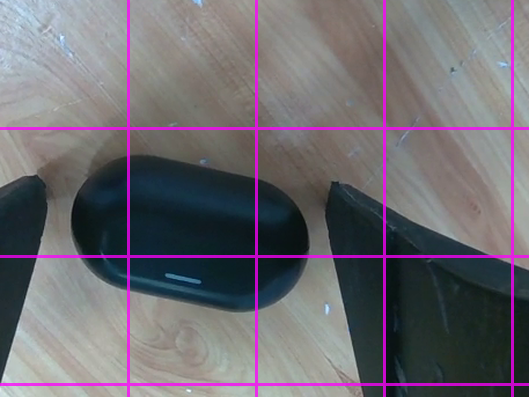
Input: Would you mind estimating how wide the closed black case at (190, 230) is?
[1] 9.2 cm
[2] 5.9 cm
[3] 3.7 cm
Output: 3
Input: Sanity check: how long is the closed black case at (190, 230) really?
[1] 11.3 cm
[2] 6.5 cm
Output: 2
